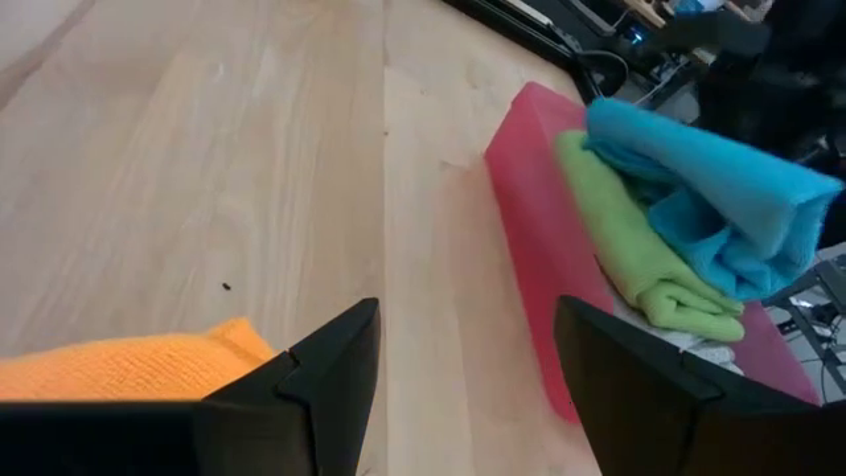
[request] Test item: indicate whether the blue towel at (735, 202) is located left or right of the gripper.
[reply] right
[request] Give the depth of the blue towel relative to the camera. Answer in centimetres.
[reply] 21.1 centimeters
